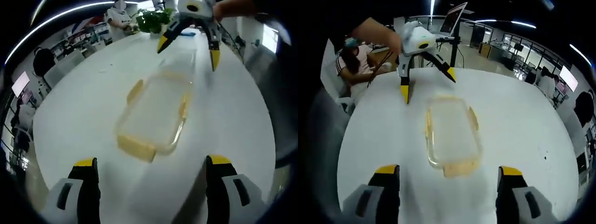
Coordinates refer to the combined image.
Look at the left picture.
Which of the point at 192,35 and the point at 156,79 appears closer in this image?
the point at 156,79

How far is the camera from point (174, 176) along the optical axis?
10.9 cm

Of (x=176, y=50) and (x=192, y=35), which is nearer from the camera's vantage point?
(x=176, y=50)

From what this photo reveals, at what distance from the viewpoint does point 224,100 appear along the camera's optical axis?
0.171 meters

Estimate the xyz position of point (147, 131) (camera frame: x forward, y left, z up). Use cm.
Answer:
(15.8, 0.7, -3.1)

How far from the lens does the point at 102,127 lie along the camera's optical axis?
17.4cm

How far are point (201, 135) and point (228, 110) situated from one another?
0.088 metres

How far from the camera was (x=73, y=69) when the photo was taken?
1.918 feet

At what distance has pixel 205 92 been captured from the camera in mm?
192

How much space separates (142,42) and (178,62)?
44.9cm

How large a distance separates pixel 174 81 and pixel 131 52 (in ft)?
1.113

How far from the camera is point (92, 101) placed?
0.757 ft

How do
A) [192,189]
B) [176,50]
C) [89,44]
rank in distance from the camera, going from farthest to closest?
[89,44] → [176,50] → [192,189]

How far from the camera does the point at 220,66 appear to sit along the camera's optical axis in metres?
0.263

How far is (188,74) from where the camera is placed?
9.48 inches

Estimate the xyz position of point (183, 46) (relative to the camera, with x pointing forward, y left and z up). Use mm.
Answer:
(407, -163, 332)

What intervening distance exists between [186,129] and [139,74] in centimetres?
20.3
